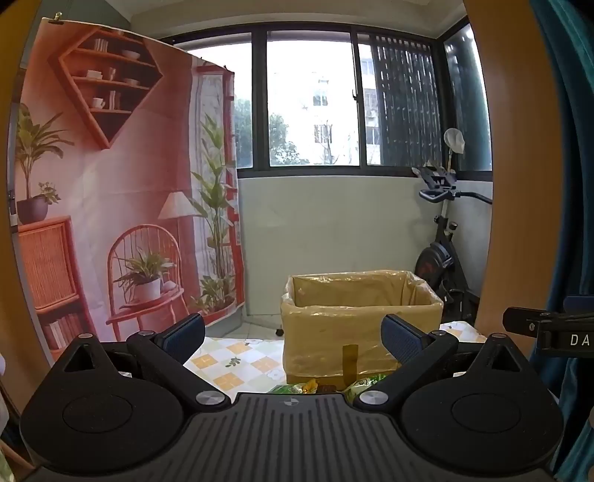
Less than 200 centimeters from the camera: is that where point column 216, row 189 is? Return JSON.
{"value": true}
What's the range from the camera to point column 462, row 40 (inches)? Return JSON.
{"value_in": 54.7}
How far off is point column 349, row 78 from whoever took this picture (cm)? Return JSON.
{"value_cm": 179.0}
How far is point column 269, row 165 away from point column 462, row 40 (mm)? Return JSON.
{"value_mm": 1897}
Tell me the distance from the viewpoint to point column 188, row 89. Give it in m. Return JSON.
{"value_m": 1.157}
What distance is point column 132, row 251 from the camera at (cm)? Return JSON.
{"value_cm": 99.9}
